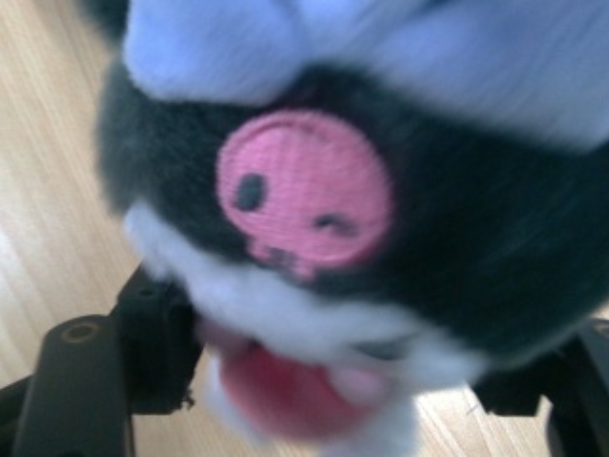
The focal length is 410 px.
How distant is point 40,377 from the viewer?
2.24 inches

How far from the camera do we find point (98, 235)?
195 millimetres

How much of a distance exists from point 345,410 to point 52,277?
17.8 cm

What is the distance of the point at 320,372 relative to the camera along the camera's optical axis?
69 mm

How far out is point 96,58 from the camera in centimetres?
19.9

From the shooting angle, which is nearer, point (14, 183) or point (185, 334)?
point (185, 334)

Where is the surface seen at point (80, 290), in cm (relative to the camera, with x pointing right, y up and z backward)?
(-10.8, -3.0, -19.2)

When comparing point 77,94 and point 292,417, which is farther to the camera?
point 77,94

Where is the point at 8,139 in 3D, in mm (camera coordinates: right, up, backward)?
(-144, 43, -191)

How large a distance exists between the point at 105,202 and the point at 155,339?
146 mm

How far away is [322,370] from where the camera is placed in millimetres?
69

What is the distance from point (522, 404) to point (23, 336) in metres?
0.206

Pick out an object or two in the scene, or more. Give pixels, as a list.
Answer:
- plush toy [373, 218]

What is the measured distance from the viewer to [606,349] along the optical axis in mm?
67

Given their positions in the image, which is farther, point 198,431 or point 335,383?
point 198,431

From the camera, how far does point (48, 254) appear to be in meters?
0.191

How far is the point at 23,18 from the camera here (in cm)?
19.5

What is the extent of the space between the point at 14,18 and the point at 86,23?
0.113 ft
